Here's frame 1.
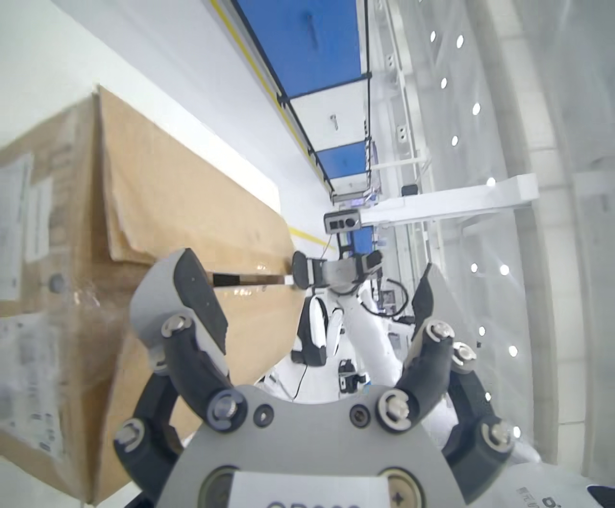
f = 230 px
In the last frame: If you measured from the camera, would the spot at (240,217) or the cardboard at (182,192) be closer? cardboard at (182,192)
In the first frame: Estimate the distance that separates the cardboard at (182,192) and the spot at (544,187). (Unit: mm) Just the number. 6399
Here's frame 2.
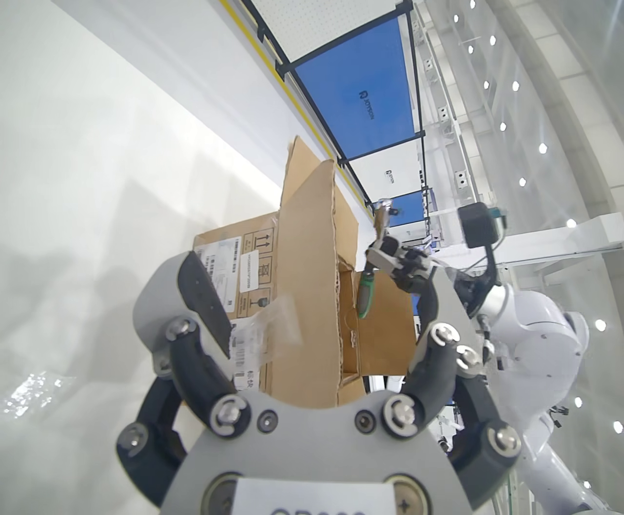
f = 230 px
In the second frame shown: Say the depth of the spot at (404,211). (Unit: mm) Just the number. 4653
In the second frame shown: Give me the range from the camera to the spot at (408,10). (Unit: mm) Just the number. 1587
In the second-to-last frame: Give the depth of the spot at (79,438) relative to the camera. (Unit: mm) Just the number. 108
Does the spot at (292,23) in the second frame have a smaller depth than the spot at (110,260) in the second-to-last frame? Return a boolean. false
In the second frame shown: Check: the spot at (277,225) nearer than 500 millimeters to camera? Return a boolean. true
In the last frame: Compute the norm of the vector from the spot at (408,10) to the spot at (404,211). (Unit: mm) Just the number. 3375
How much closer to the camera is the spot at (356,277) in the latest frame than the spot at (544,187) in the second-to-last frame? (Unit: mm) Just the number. 3760
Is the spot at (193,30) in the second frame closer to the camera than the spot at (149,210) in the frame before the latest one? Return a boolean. false
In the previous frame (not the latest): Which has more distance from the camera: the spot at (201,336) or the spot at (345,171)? spot at (345,171)
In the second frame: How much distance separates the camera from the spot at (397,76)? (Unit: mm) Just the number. 2109
